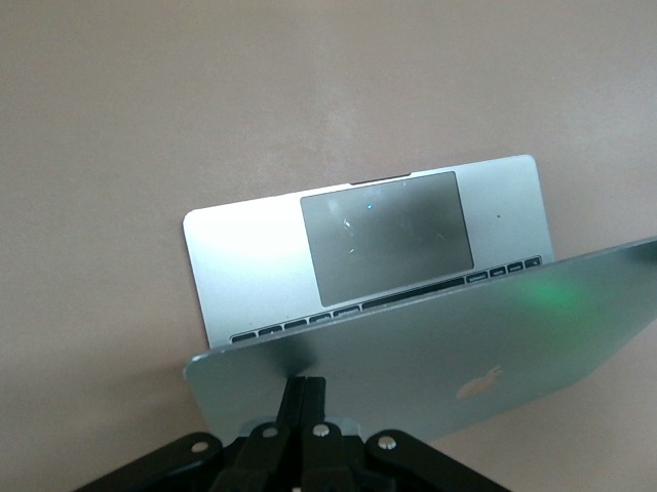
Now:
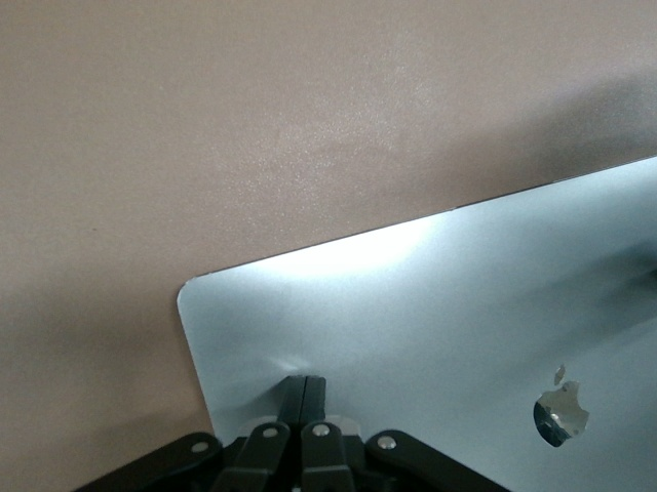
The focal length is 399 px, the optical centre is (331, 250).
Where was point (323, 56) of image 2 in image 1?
[274, 95]
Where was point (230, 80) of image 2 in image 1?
[220, 106]
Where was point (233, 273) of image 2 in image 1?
[216, 211]
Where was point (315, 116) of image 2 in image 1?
[267, 128]
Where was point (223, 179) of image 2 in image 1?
[213, 160]
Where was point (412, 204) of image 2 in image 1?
[323, 181]
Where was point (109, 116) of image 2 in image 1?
[152, 122]
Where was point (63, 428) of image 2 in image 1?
[115, 291]
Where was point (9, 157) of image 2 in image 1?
[99, 141]
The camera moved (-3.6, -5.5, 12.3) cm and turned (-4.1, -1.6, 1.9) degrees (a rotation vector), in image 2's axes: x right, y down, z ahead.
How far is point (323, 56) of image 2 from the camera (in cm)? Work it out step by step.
In image 1: (274, 95)
Lens distortion: small
Without the rotation = (274, 95) rotated by (4.1, 1.6, -1.9) degrees = (278, 64)
Shift in x = 278 − 323 = -45 px
Pixels from centre = 278 − 331 = -53 px
Depth = (focal length × move right − pixels from centre × move ahead) / shift = (399 × (-3.6) − (-53) × 12.3) / (-45) = (-1436.4 − (-651.9)) / (-45) = -784.5 / (-45) = 17.4 cm
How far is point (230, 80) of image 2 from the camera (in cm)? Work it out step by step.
In image 1: (220, 106)
Lens distortion: small
Without the rotation = (220, 106) rotated by (4.1, 1.6, -1.9) degrees = (224, 78)
Shift in x = 224 − 230 = -6 px, too small to triangulate
Depth ≈ 16.0 cm
